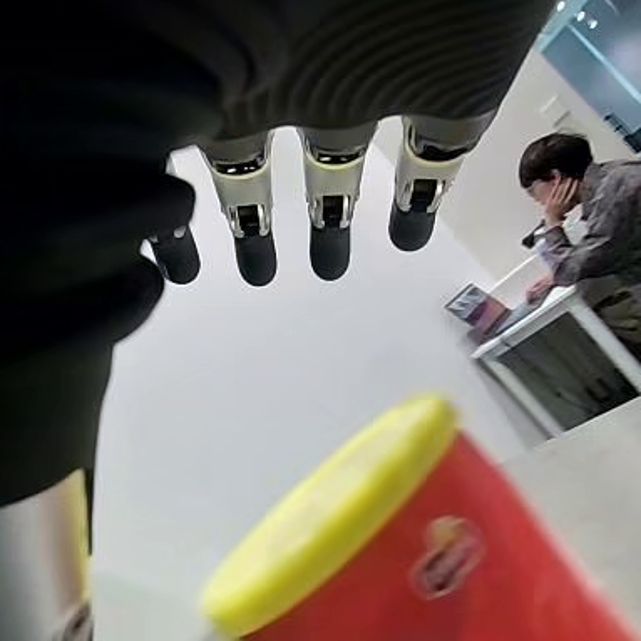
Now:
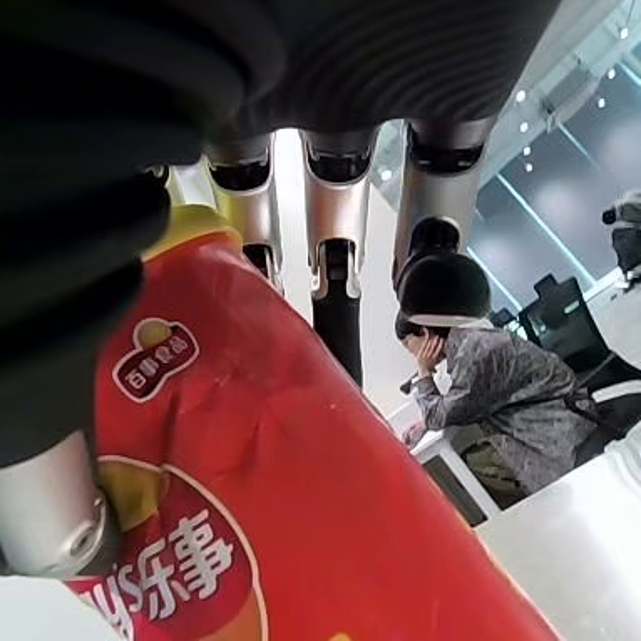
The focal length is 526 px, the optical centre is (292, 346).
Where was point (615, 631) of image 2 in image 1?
out of view
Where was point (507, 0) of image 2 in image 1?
on the gripper
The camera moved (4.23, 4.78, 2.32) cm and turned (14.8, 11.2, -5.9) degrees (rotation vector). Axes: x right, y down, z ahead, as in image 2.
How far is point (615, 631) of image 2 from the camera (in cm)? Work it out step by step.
Same point in image 1: out of view, so can't triangulate
Estimated depth ≈ 28.0 cm
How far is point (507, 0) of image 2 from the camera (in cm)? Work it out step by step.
Same point in image 1: it moves with the camera, so can't triangulate
Estimated depth ≈ 7.0 cm
